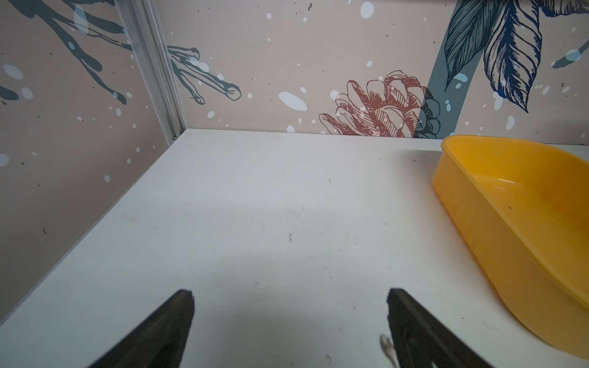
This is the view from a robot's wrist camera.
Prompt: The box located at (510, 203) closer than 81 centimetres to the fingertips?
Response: Yes.

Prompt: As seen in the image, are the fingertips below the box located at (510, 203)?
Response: Yes.

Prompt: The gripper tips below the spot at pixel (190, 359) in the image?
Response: No.

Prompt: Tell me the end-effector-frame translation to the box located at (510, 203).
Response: 30.9 centimetres right; 7.0 centimetres down; 18.1 centimetres forward.

